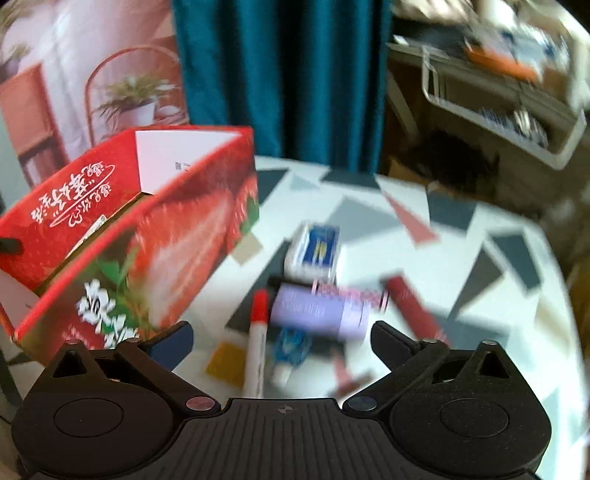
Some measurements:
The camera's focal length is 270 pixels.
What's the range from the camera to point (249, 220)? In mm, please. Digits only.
372
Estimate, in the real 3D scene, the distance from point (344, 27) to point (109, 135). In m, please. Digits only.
0.92
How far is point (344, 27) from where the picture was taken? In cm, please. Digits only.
40
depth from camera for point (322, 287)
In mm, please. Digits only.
281
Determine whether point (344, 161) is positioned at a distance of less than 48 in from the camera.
Yes.
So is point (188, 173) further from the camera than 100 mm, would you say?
Yes.
